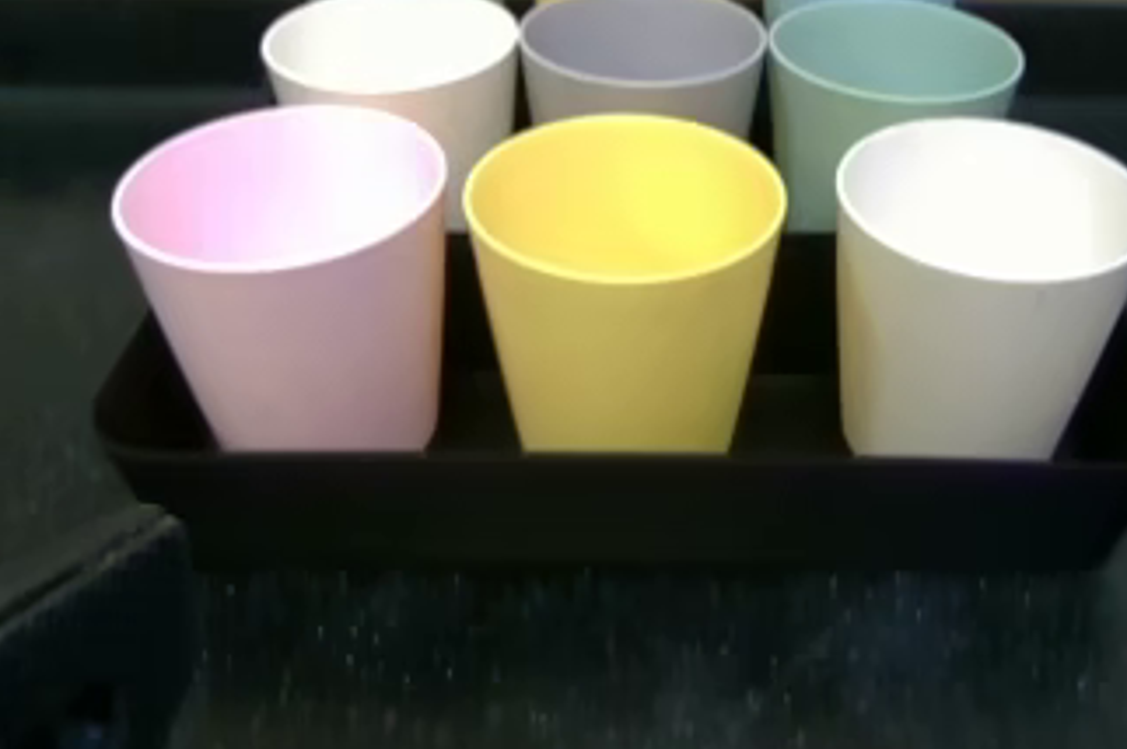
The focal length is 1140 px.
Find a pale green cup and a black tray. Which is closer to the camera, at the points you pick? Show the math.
Pale green cup: pixel (880, 61), depth ~ 36.9 cm
Black tray: pixel (778, 505), depth ~ 26.8 cm
Compare the depths: 26.8 < 36.9
Answer: black tray
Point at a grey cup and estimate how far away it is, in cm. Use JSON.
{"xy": [631, 50], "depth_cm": 37.7}
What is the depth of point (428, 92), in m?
0.314
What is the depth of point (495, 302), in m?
0.258
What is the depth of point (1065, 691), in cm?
25.6
